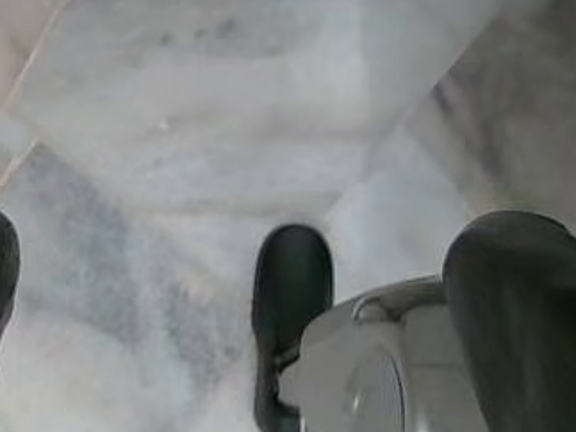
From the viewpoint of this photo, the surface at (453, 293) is 105 mm away.
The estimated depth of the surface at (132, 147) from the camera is 618 mm.
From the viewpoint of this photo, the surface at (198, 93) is 628 mm away.
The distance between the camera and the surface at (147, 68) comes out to 620 mm.
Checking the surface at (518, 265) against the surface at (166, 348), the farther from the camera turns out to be the surface at (166, 348).
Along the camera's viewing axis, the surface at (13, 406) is 598 mm out.
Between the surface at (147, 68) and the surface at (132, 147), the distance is 70 mm.
